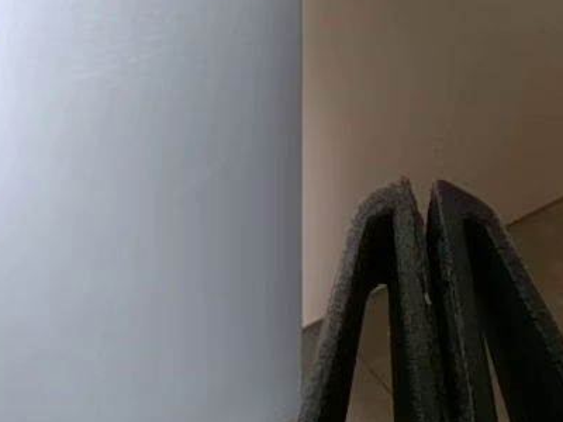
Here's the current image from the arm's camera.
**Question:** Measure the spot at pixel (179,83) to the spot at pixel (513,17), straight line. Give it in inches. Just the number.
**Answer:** 19.6

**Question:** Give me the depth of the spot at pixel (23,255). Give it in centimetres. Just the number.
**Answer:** 81.1

